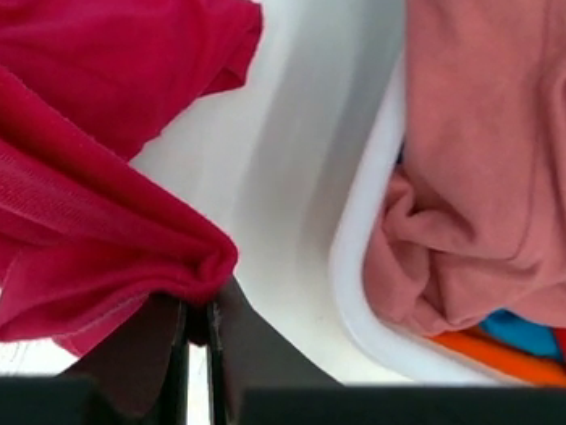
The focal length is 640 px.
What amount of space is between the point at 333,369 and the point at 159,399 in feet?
0.963

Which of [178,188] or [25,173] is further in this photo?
[178,188]

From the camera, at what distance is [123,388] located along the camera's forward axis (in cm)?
7.5

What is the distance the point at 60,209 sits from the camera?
0.127 metres

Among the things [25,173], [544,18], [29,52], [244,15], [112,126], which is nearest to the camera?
[25,173]

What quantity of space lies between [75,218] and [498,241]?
6.62 inches

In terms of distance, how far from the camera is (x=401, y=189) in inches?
10.44

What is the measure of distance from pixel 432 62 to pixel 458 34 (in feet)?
0.045

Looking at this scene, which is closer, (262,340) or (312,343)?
(262,340)

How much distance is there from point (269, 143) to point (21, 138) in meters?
0.237

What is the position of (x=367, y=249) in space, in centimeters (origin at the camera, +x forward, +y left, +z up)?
(25.8, -3.3, -1.5)

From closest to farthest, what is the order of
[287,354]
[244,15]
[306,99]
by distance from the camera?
[287,354] → [244,15] → [306,99]

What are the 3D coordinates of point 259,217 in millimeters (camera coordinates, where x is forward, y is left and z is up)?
(350, 14, -3)

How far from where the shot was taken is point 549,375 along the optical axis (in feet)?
0.995

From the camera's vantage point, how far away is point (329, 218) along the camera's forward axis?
14.25 inches

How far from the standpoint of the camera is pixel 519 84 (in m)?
0.245

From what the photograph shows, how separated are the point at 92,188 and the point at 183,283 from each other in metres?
0.028

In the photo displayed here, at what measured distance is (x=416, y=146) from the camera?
259mm

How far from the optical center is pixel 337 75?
0.372 meters

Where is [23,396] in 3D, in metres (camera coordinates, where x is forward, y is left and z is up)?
(0.032, 0.014, -0.010)

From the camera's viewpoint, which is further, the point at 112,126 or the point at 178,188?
the point at 178,188

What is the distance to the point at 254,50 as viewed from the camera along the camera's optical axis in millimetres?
349

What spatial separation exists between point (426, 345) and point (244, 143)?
148 mm
